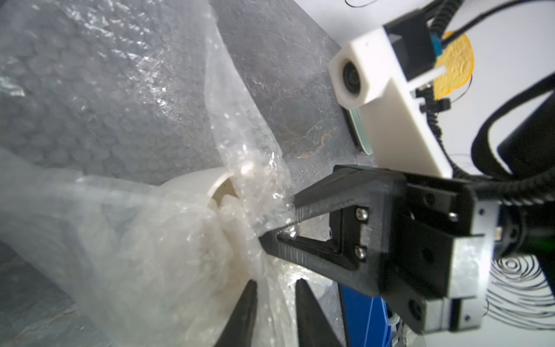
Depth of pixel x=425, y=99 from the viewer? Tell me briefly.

The distance from the camera to pixel x=425, y=99 is 4.3 in.

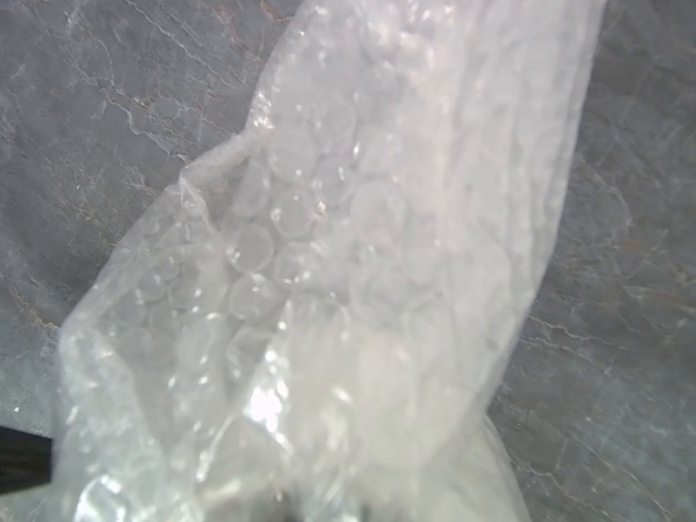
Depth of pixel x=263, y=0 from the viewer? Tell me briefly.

The distance from the camera to pixel x=263, y=0 is 5.5 in.

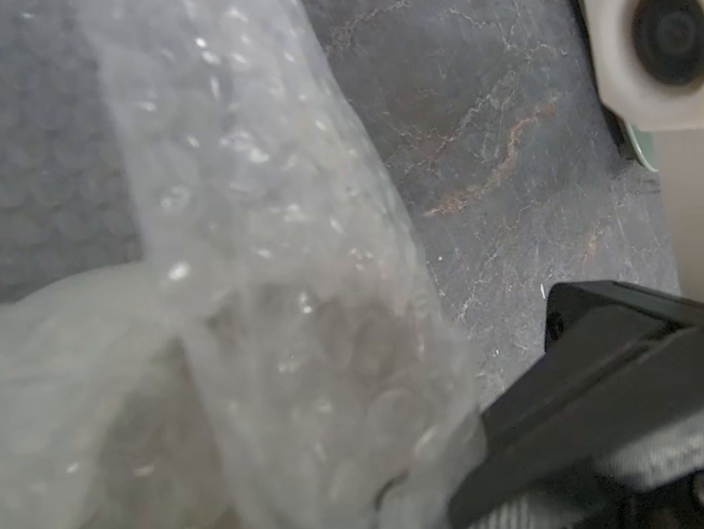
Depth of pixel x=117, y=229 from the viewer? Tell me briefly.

The distance from the camera to pixel x=117, y=229 is 7.1 in.

